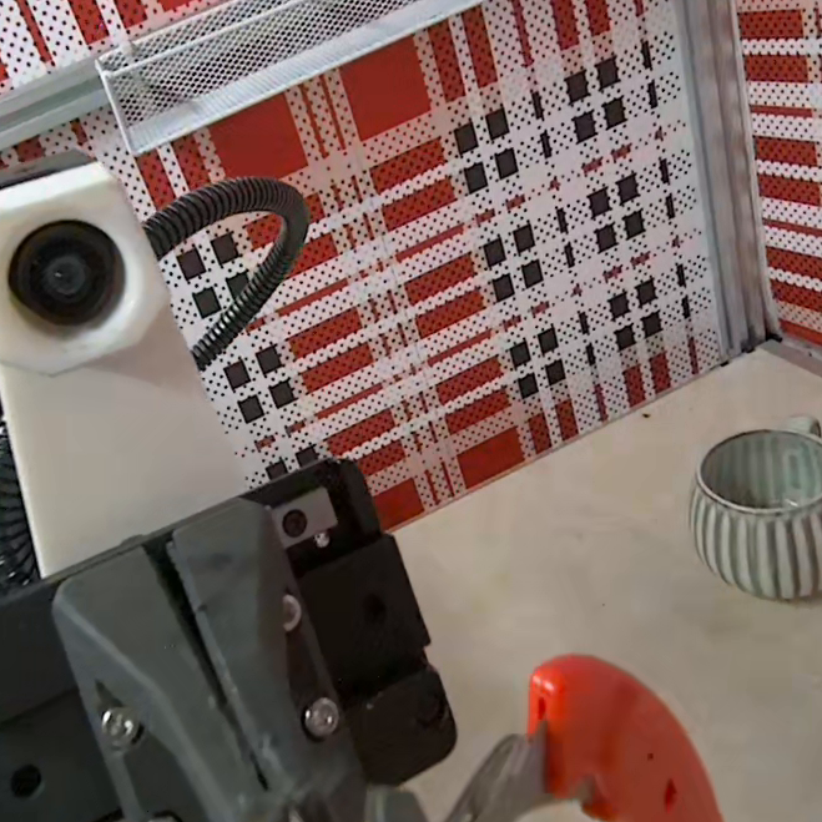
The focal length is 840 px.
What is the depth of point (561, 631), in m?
0.600
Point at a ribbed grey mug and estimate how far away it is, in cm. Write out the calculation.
Position in the image: (750, 515)
Endpoints: (751, 431), (797, 597)
Span in pixels = √((797 - 751)² + (597 - 431)²) = 172 px
Actual span ≈ 10.8 cm
Distance from the camera = focal length · actual span / span in pixels = 840 · 10.8 / 172 = 52.7 cm
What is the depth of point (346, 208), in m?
0.722
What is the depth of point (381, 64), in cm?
68.8
